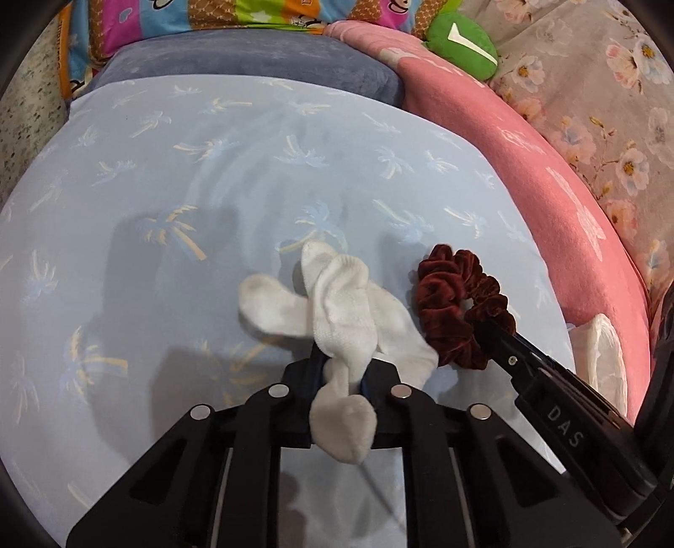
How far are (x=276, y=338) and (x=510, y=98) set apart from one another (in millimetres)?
1266

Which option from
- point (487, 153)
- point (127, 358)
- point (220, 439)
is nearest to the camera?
point (220, 439)

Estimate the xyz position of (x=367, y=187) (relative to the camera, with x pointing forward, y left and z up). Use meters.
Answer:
(0.204, -0.020, 0.073)

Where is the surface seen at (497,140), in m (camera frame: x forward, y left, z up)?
(0.375, -0.290, 0.255)

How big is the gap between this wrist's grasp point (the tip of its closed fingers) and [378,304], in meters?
0.027

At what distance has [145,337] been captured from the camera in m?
0.102

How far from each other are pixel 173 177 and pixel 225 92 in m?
0.160

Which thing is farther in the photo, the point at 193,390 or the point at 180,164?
the point at 180,164

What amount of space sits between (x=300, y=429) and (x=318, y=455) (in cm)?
5.8

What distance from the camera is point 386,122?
0.927ft

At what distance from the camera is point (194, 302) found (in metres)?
0.120

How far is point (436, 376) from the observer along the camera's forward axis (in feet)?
0.473

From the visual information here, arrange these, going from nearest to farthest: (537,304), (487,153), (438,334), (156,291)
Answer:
(156,291)
(438,334)
(537,304)
(487,153)

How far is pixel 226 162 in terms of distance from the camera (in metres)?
0.171

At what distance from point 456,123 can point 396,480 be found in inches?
22.73

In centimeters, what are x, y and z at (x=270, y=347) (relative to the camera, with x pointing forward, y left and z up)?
(12.4, 3.7, -3.6)

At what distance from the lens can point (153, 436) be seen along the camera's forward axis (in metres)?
0.082

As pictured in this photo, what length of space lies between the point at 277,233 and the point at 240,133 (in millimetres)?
117

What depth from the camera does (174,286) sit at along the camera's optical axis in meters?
0.119

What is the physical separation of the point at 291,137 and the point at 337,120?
0.231ft

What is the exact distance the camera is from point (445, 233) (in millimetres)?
209

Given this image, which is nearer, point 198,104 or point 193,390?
point 193,390

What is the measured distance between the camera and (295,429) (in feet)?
0.215

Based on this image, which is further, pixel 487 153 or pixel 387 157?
pixel 487 153

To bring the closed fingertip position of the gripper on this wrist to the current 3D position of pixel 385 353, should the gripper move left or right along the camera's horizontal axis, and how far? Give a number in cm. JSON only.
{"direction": "right", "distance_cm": 2.2}

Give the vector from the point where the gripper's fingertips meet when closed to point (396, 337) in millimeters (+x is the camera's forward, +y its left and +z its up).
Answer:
(1, -28, 3)

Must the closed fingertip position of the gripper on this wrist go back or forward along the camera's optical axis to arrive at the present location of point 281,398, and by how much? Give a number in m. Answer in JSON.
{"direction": "back", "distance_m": 0.057}
